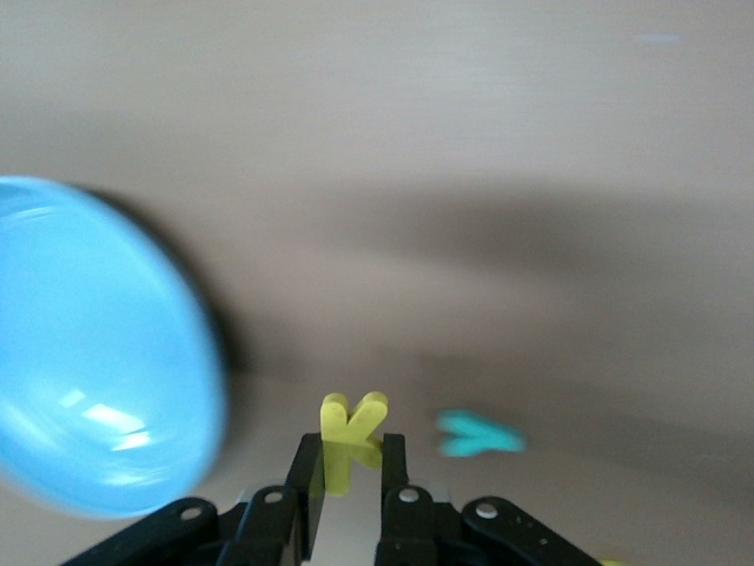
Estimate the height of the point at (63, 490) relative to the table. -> About 0.8 inches
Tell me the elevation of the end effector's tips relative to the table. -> About 2.7 inches
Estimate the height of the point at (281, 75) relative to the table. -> About 0.0 inches
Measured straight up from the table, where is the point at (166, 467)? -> About 0.7 inches
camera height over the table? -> About 8.0 inches
